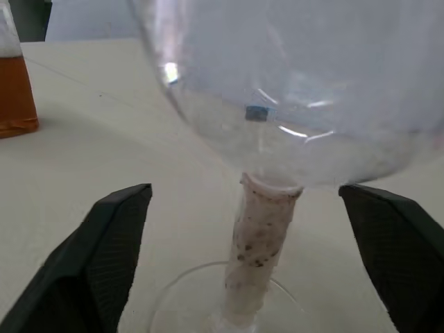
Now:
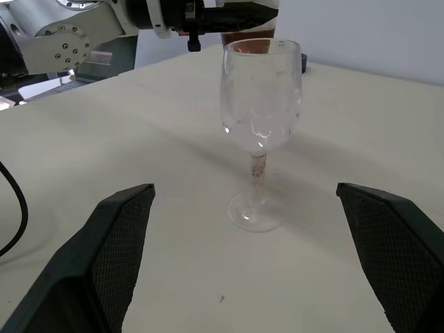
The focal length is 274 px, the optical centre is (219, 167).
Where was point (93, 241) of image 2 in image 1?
on the gripper
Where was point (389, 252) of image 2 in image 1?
on the gripper
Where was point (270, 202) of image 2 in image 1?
[269, 301]
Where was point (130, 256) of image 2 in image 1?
on the gripper
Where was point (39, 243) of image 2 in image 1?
out of view
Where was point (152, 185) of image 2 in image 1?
on the gripper
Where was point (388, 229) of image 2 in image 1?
on the gripper
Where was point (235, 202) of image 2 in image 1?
[178, 303]
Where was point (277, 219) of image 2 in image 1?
out of view
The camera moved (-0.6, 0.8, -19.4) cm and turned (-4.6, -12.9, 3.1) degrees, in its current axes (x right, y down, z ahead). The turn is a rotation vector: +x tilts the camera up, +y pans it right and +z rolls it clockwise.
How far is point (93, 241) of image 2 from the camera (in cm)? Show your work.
Same point in image 1: it moves with the camera, so can't triangulate
Depth by eye ≈ 6.2 cm
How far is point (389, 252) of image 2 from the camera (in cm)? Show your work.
Same point in image 1: it moves with the camera, so can't triangulate
Depth by eye ≈ 7.2 cm
